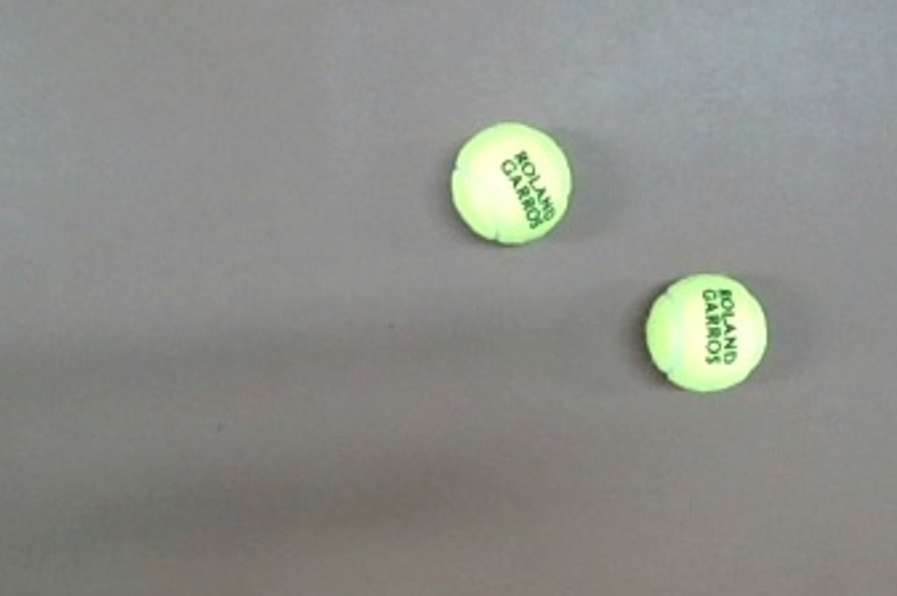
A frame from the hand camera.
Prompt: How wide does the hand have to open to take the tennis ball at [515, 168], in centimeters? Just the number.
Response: 6.6

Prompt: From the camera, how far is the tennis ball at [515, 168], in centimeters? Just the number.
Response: 57.0

